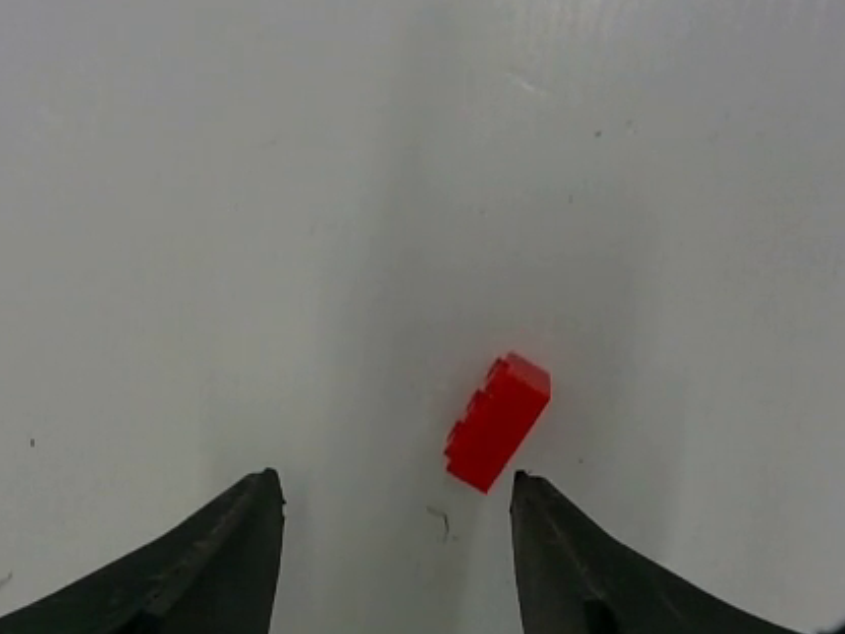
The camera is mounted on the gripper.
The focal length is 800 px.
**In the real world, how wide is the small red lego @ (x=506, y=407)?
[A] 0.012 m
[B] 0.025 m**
[A] 0.012 m

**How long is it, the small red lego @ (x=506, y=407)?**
0.027 m

